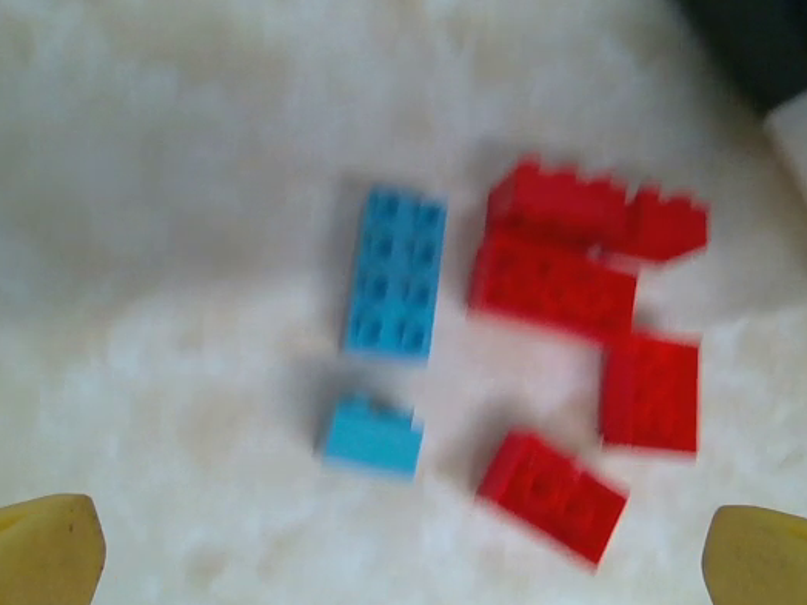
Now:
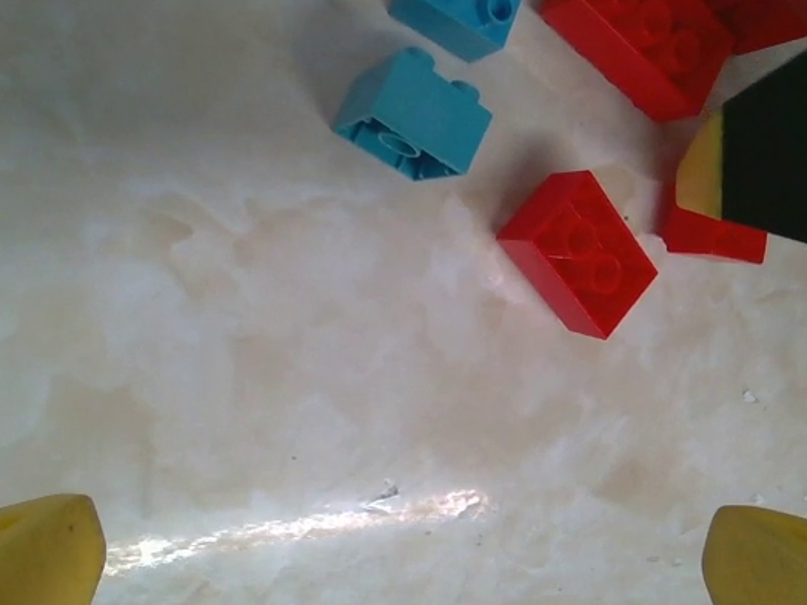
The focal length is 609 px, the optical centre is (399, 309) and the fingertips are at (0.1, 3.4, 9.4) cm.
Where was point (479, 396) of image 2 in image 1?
out of view
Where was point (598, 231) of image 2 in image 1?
[558, 474]
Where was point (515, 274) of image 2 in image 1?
[505, 520]
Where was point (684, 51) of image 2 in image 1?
[595, 300]
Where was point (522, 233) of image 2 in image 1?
[493, 492]
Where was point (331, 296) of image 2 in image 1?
[344, 587]
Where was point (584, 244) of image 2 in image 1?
[548, 488]
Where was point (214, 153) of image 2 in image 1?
[229, 502]
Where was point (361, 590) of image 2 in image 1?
out of view
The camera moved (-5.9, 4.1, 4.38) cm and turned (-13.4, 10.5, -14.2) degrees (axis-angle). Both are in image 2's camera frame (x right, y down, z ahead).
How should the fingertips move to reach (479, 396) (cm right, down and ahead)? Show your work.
In image 1: out of view, so can't triangulate
Estimated depth ~ 21.5 cm
Right of the camera = (x - centre x) * depth / focal length = (479 - 399) * 21.5 / 609 = 2.8 cm
Down from the camera = (y - centre y) * depth / focal length = (396 - 309) * 21.5 / 609 = 3.1 cm
From the fingertips = (right, down, depth) - fingertips = (2.8, 3.1, 21.5) - (0.1, 3.4, 9.4) = (2.7, -0.3, 12.1) cm
Between the fingers? no
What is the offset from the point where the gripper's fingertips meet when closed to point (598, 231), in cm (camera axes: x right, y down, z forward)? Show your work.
In image 1: (558, 474)
Lens distortion: small
Without the rotation = (558, 474) rotated by (13.4, -10.5, 14.2) degrees = (415, 345)
Shift in x = 415 - 598 = -183 px
Pixels from centre = 415 - 399 = 16 px
Depth = (focal length * move right - pixels from centre * move ahead) / shift = (609 * (-5.9) - 16 * 4.38) / (-183) = (-3593.1 - 70.08) / (-183) = -3663.18 / (-183) = 20.0 cm
Right of the camera = (x - centre x) * depth / focal length = (598 - 399) * 20.0 / 609 = 6.5 cm
Down from the camera = (y - centre y) * depth / focal length = (231 - 309) * 20.0 / 609 = -2.6 cm
From the fingertips = (right, down, depth) - fingertips = (6.5, -2.6, 20.0) - (0.1, 3.4, 9.4) = (6.4, -6.0, 10.6) cm
Between the fingers? no
